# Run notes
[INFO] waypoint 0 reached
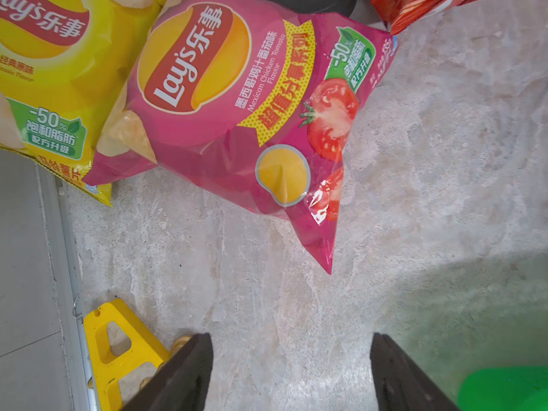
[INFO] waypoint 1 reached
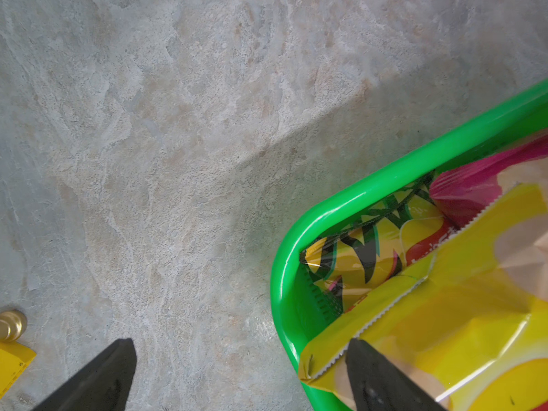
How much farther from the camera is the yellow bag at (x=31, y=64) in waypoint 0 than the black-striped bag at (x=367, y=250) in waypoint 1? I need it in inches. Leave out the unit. 1.5
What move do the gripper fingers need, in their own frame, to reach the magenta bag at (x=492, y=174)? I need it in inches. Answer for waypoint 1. 5.9 to the right; 1.8 up; 2.8 forward
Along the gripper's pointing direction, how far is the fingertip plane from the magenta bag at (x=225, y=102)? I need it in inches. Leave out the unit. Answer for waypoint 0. 4.4
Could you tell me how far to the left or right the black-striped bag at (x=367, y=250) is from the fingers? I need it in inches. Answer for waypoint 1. 3.5 to the right
